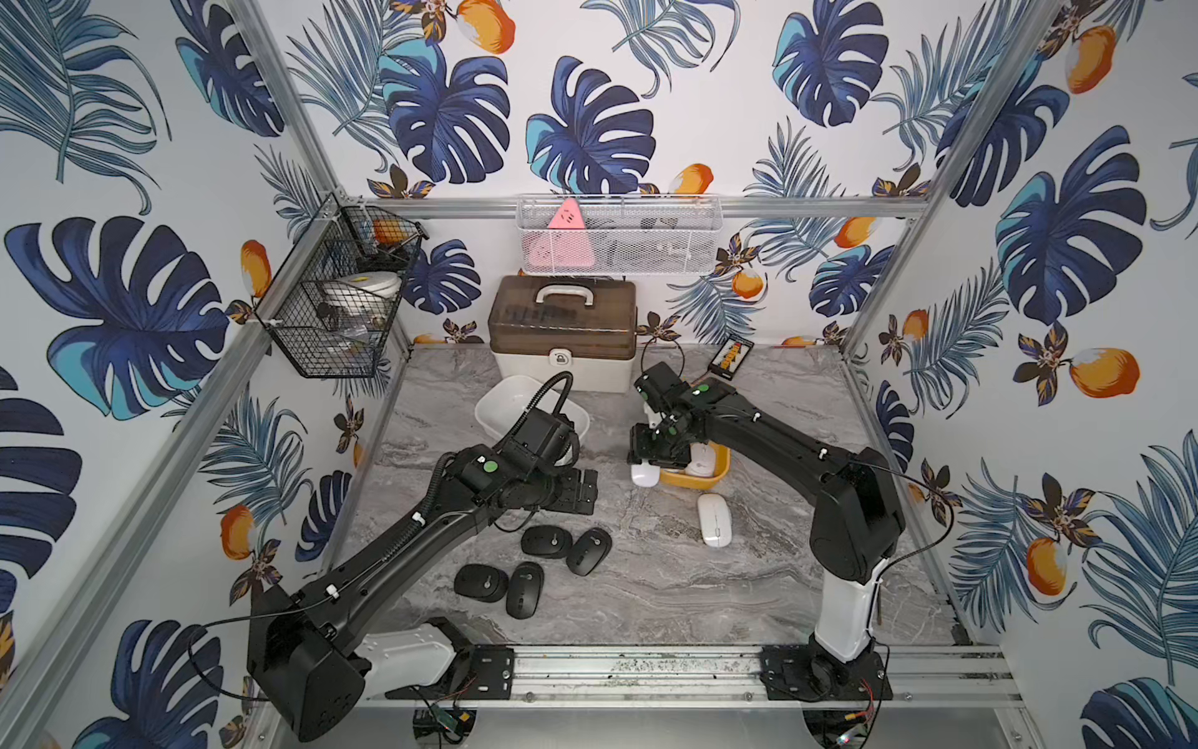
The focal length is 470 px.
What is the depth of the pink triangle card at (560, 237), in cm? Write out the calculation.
Real span ≈ 11.9 cm
Edges: (560, 205), (560, 269)
Span in the image = 269 - 205 = 64 px
Distance from the camera = focal length * real span / span in the image = 470 * 11.9 / 64 = 87.4 cm
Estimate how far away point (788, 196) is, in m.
0.947
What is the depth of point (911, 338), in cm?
102.7
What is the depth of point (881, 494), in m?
0.511
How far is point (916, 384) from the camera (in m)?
1.007
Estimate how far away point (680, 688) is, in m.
0.751
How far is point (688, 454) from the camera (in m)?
0.816
